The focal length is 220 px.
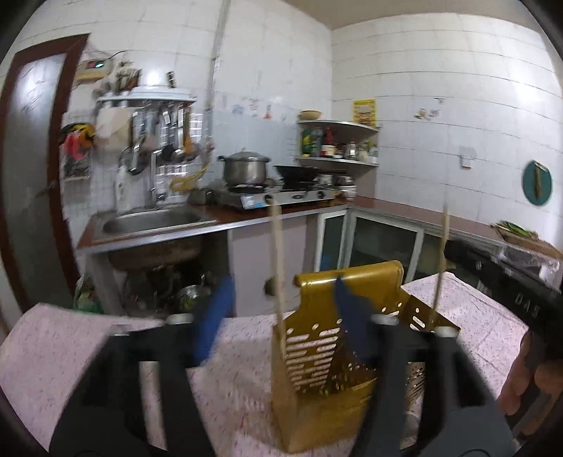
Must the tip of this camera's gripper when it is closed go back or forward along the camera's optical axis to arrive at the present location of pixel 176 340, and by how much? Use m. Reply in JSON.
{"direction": "back", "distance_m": 0.063}

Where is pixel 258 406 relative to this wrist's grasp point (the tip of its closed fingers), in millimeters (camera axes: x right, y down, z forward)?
(-25, 167, 45)

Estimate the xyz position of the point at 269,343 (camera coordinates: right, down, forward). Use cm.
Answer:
(-1.7, 17.3, 27.9)

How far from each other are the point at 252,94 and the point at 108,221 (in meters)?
1.300

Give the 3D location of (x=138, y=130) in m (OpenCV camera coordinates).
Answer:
(-0.804, -0.524, 0.943)

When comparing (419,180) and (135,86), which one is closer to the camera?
(135,86)

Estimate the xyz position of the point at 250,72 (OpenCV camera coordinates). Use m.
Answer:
(-0.238, -1.140, 1.347)

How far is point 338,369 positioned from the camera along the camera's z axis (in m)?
0.187

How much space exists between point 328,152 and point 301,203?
2.334 ft

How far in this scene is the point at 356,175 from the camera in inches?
78.53

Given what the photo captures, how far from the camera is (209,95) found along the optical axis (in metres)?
1.201

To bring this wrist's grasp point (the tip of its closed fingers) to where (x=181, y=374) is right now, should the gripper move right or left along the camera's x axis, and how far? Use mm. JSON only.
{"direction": "left", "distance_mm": 32}

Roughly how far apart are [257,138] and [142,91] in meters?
0.917

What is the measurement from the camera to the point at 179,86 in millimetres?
1057

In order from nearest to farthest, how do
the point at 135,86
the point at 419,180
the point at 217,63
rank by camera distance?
the point at 135,86
the point at 217,63
the point at 419,180

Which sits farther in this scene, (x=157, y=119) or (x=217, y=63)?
(x=217, y=63)

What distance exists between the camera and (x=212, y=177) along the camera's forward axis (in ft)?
4.491

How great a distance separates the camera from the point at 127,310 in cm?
100.5

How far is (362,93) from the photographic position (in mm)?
1764

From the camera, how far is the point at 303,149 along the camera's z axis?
183.8cm

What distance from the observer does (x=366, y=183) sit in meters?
1.938

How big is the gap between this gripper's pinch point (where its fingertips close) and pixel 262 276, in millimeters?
1069

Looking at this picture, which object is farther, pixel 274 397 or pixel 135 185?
pixel 135 185

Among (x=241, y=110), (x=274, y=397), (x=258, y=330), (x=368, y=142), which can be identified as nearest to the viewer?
(x=274, y=397)

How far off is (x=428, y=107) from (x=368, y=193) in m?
1.013

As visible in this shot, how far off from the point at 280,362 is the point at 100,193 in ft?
4.299

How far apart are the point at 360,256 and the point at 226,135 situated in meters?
1.273
